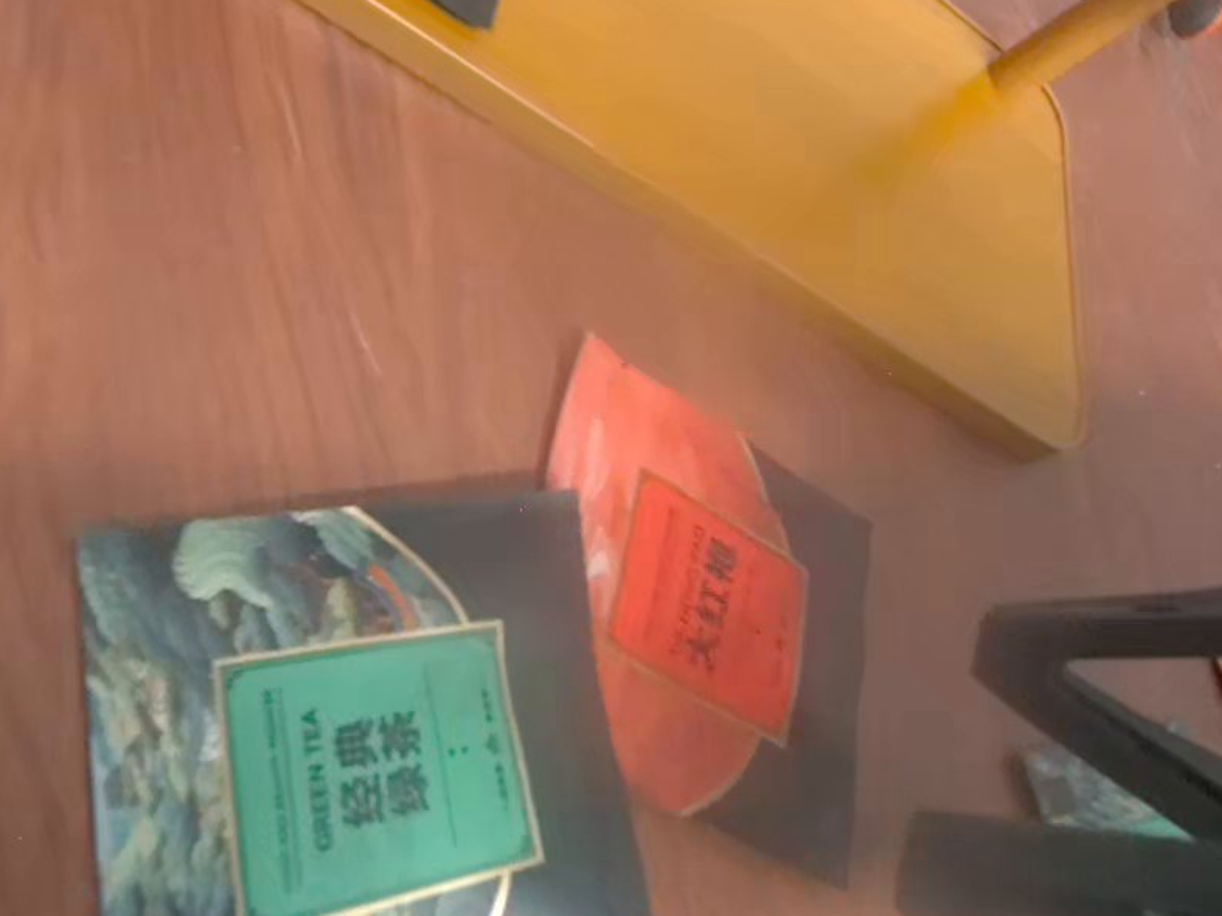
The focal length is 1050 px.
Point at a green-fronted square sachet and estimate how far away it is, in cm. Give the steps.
Location: (376, 761)
Edge pixels: (231, 801), (523, 759)
Size in pixels = √((523 − 231)² + (801 − 759)²) = 295 px
Physical size ≈ 5.0 cm
Depth = focal length × physical size ÷ size in pixels = 1050 × 5.0 ÷ 295 = 17.8 cm
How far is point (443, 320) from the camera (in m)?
0.21
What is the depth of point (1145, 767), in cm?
16.9
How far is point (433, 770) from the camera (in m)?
0.17
